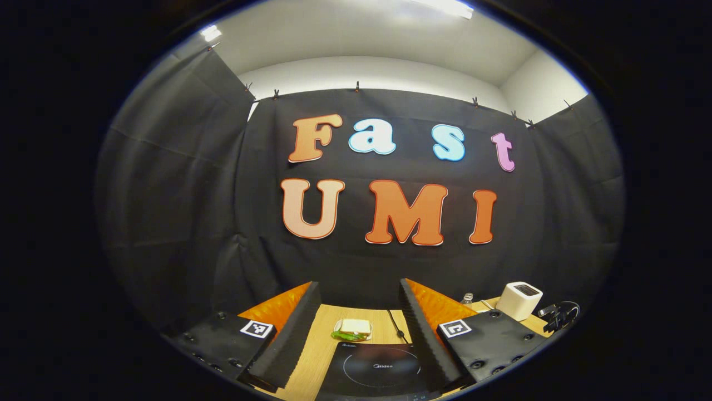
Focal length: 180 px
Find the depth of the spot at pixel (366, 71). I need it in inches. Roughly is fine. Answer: About 56 inches.
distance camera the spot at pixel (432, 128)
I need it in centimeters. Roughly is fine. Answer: About 78 centimeters.
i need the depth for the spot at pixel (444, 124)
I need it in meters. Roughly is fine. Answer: About 0.78 meters.
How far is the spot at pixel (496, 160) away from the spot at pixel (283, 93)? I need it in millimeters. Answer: About 1502 millimeters.
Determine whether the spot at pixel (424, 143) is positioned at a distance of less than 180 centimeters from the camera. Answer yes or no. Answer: Yes.
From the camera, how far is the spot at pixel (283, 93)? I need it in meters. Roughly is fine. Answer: About 1.01 meters.
